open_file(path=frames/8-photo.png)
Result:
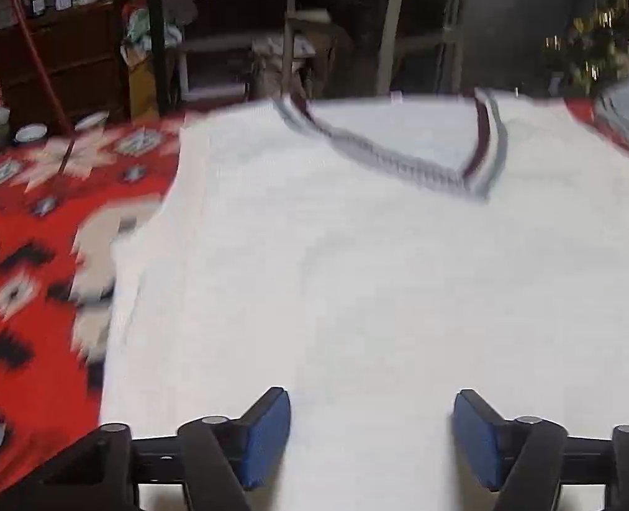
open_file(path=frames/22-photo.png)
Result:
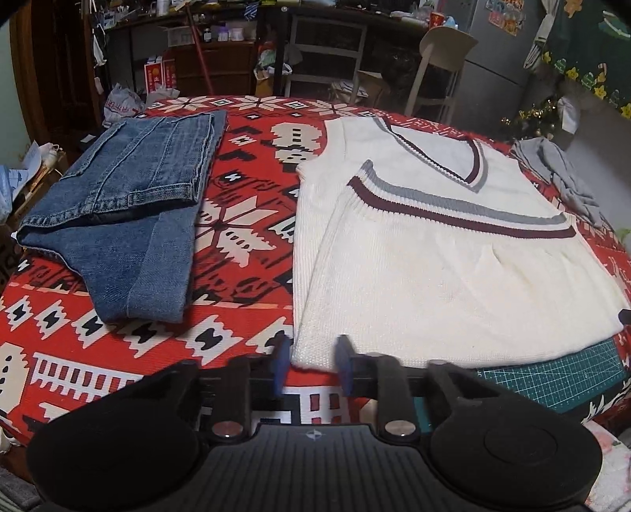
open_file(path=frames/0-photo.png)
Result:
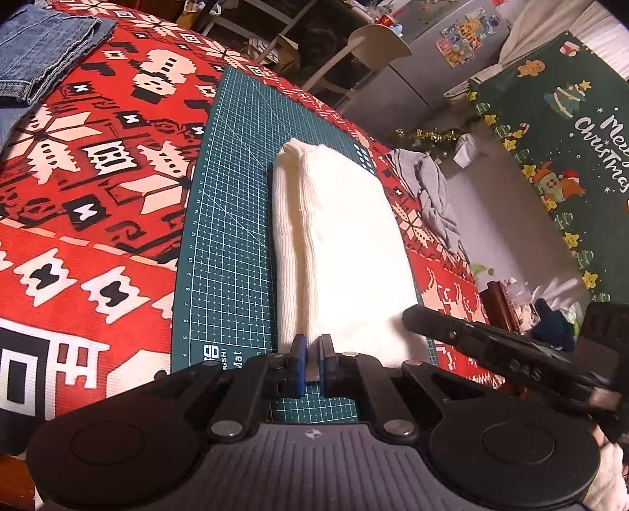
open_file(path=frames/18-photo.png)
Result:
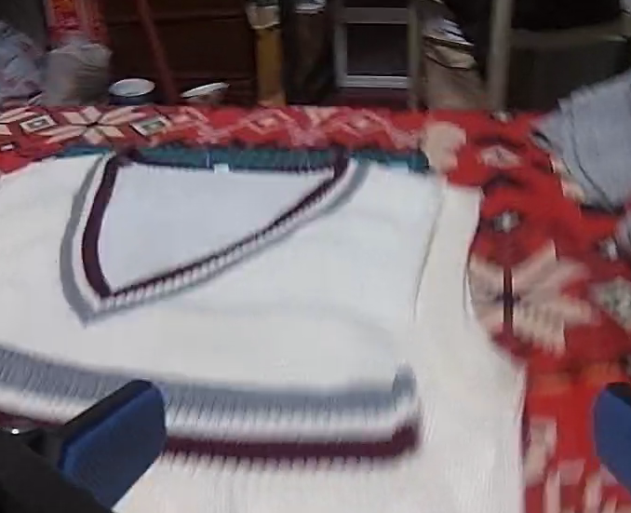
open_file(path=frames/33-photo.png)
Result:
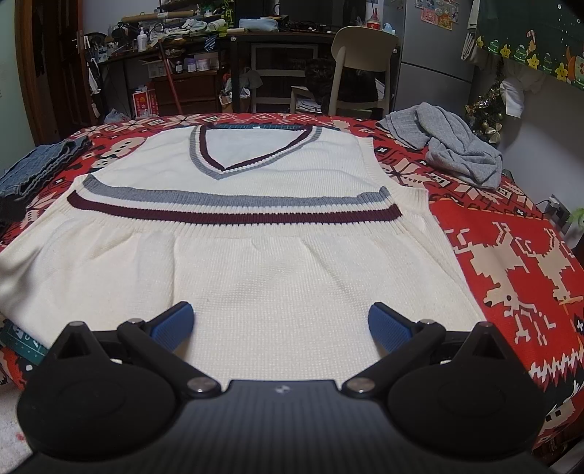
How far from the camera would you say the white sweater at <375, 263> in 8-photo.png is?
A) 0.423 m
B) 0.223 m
B) 0.223 m

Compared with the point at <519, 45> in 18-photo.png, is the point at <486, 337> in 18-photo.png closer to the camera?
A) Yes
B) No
A) Yes

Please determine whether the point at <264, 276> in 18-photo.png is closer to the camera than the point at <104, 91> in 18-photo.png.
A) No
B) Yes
B) Yes

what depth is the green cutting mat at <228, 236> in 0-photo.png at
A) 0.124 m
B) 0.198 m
B) 0.198 m

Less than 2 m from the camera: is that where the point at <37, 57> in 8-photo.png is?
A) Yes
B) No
A) Yes

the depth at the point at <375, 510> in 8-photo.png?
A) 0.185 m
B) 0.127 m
B) 0.127 m

